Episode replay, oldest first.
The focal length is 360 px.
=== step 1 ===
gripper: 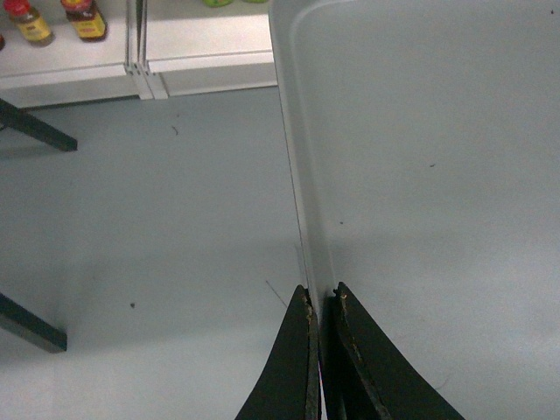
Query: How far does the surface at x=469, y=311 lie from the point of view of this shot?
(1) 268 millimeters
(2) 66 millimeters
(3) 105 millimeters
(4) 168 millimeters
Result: 3
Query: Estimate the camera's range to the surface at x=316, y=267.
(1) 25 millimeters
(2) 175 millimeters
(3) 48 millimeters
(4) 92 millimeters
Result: 4
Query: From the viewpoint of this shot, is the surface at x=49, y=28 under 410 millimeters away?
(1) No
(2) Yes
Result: 1
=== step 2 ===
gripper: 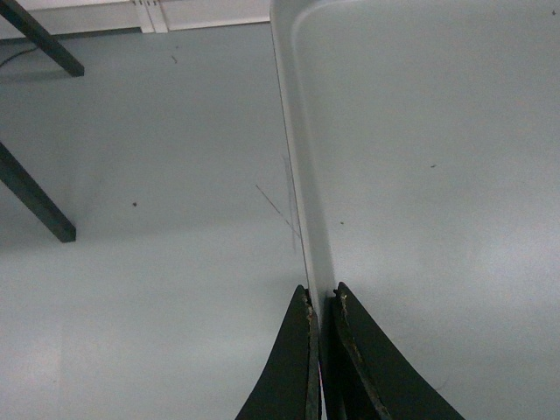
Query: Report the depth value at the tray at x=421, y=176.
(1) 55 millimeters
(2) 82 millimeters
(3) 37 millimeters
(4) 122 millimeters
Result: 4
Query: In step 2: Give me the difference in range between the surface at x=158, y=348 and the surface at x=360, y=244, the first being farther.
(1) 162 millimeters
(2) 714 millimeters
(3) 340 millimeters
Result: 2
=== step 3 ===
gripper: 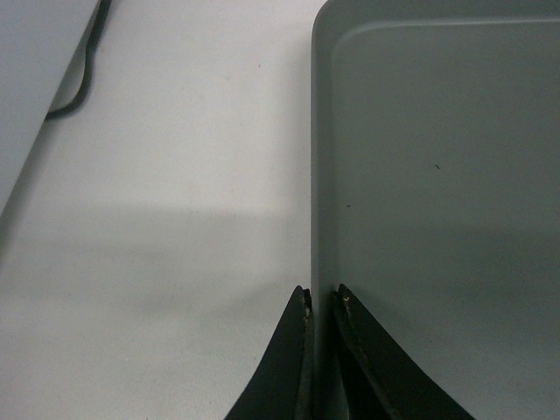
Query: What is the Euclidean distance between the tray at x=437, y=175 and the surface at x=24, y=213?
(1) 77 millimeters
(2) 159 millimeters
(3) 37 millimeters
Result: 2
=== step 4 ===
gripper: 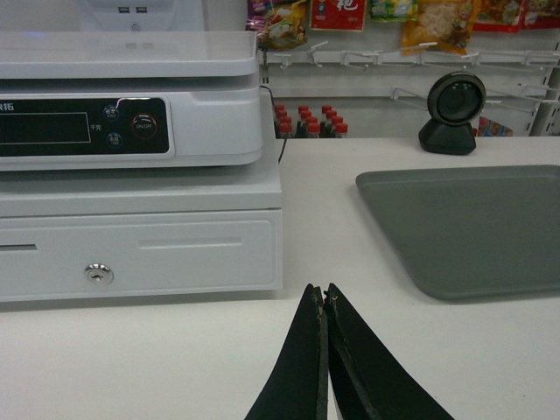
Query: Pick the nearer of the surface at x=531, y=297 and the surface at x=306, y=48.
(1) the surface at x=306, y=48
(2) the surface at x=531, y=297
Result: 2
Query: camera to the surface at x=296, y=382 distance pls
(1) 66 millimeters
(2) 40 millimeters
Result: 1
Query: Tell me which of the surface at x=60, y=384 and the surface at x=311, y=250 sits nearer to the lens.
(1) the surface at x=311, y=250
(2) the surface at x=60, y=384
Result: 2
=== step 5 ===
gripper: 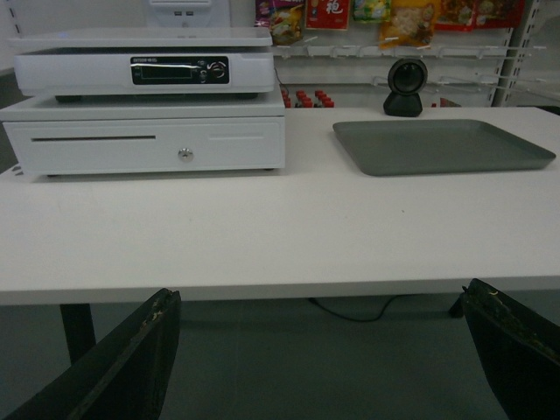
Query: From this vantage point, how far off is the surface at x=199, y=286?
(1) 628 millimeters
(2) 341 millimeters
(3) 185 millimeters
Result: 2
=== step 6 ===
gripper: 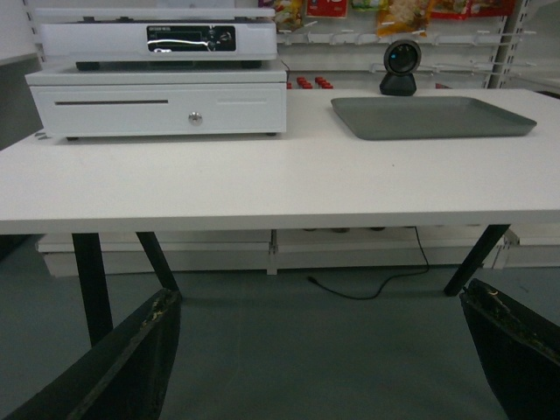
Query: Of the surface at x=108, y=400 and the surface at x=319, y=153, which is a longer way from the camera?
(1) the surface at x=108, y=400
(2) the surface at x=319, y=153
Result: 2
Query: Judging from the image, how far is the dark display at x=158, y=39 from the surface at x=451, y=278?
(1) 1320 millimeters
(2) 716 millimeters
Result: 1
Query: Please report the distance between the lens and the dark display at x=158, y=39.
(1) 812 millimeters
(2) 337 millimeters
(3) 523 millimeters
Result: 3
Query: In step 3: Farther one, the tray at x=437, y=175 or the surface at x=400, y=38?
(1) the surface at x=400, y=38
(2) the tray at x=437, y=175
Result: 1
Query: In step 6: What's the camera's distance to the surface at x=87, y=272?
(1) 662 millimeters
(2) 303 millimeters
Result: 1
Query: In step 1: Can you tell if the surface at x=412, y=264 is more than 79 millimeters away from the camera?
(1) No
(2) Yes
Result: 2
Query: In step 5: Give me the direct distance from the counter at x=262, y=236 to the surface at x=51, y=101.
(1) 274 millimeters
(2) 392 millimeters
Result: 2
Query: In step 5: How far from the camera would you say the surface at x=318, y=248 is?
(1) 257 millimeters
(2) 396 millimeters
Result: 2
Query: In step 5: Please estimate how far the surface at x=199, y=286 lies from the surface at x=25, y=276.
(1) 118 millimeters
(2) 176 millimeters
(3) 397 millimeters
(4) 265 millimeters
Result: 2
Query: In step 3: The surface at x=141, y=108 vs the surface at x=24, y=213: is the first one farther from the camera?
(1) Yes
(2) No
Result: 1
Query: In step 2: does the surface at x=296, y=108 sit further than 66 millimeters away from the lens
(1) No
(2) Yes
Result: 2
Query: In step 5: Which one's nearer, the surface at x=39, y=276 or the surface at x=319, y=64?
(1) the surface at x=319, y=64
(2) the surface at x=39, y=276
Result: 2
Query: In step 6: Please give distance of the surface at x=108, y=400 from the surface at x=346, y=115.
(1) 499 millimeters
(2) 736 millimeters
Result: 2
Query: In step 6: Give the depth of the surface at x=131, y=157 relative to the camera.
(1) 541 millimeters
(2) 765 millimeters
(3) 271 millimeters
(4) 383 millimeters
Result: 1
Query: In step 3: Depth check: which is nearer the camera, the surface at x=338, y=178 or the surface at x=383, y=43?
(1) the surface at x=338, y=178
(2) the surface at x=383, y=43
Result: 1
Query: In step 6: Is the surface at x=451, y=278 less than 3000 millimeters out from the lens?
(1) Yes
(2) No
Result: 1
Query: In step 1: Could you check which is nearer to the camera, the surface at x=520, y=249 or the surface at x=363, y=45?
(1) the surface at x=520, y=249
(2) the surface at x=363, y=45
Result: 1
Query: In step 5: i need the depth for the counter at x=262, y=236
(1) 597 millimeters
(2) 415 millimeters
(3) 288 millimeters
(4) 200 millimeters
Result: 2
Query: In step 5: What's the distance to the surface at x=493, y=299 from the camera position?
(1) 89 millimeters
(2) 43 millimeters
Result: 1
